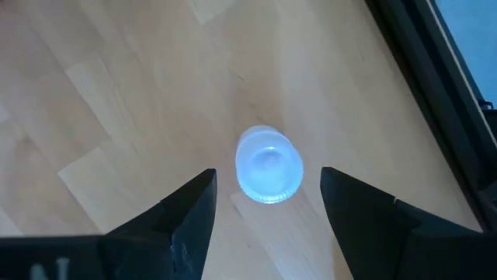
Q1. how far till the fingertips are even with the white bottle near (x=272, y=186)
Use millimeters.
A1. 7 millimeters

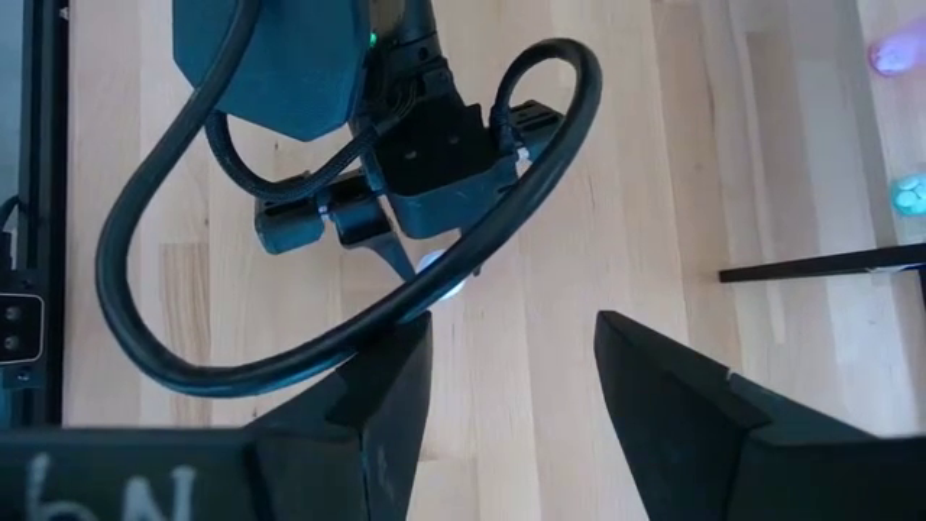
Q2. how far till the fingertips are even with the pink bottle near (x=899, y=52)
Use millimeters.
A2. 193 millimeters

